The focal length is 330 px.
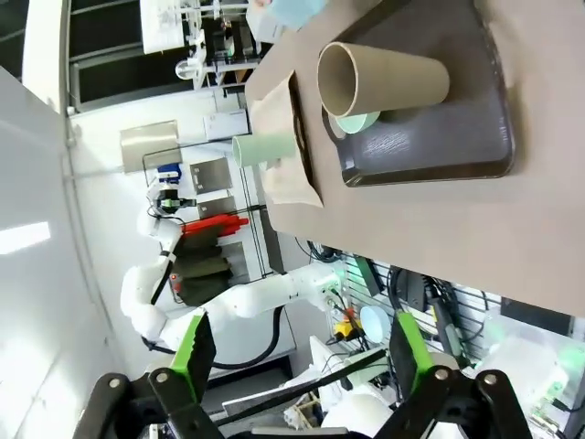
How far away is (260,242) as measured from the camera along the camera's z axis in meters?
4.720

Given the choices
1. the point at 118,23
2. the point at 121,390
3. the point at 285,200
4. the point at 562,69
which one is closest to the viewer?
the point at 121,390

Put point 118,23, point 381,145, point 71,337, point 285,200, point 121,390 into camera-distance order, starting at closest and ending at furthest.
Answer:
point 121,390
point 381,145
point 285,200
point 71,337
point 118,23

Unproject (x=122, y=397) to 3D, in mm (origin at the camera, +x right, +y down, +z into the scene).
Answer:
(-52, 51, 80)

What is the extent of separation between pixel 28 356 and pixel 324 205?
2.720 m

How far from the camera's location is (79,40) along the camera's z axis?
338.3 cm

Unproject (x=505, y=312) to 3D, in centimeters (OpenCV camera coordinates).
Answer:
(38.3, 15.6, 51.4)

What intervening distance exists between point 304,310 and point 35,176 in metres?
3.397

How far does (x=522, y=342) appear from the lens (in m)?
0.462

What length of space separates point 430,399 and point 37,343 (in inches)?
125.88

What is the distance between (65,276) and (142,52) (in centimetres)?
305.4

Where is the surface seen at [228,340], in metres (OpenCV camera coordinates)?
(-0.944, 1.553, 4.302)

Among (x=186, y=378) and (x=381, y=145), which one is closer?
(x=186, y=378)

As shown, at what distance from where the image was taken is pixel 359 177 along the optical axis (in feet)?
2.069

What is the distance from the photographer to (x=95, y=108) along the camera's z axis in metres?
3.640

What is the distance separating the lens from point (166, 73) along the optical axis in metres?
3.936

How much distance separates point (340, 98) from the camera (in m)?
0.383

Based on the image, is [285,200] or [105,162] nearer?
[285,200]

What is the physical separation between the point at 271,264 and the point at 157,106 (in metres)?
2.706

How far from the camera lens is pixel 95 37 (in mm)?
3468

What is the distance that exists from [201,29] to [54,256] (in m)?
2.747

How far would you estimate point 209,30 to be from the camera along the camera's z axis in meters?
2.621

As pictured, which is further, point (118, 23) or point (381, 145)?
point (118, 23)
